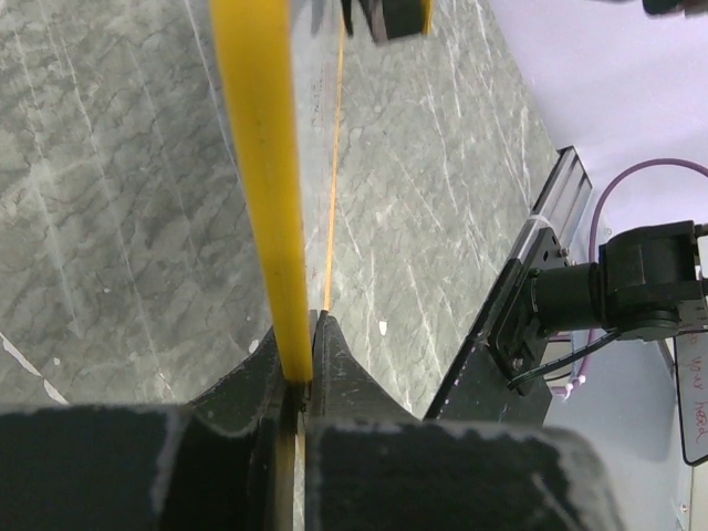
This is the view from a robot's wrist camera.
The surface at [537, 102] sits 25.5 inches from the camera.
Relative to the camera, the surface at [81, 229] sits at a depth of 8.2 inches.
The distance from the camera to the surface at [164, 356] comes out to 8.8 inches.
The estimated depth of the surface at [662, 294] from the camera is 14.8 inches.
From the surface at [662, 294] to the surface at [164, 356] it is 14.2 inches.
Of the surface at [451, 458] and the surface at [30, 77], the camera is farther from the surface at [30, 77].
